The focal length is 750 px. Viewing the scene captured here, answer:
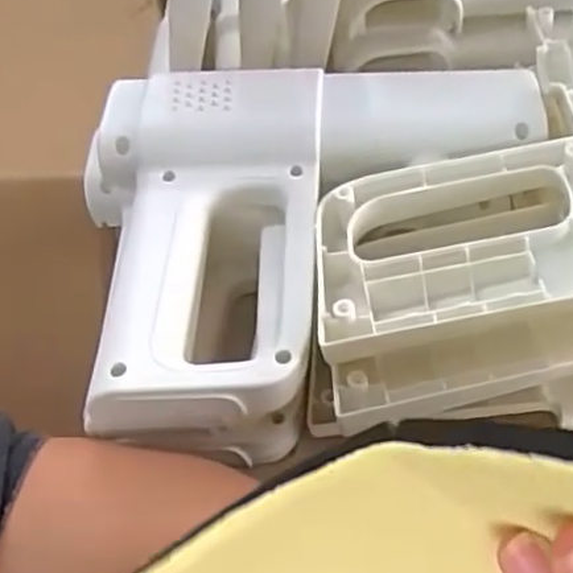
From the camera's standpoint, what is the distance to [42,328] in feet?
1.799

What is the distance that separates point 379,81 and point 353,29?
0.063 m

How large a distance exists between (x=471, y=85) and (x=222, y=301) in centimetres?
17.9

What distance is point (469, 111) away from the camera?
13.77 inches

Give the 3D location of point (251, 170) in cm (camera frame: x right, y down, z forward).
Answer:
(-1.6, -5.3, 34.3)

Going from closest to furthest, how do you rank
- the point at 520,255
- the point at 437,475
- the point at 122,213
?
the point at 437,475 < the point at 520,255 < the point at 122,213

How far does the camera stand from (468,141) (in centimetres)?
34.5

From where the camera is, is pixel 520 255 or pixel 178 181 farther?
pixel 178 181

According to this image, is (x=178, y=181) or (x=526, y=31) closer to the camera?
(x=178, y=181)

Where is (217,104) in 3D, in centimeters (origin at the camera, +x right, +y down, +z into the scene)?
(-3.2, -8.4, 35.2)

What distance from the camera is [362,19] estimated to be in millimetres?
404

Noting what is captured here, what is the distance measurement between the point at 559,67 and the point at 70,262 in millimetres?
333

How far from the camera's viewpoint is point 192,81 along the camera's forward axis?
0.362 metres

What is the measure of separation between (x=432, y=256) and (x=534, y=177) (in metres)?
0.065

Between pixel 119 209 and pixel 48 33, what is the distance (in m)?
0.613

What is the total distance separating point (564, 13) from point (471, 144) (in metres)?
0.120

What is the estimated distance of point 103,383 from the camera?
281 mm

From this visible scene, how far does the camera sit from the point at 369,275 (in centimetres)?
29.8

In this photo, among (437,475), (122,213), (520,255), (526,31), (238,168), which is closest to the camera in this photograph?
(437,475)

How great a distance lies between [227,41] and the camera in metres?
0.479

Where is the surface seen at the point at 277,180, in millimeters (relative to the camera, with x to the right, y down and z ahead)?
(-4, -49, 345)

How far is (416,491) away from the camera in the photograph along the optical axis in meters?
0.144
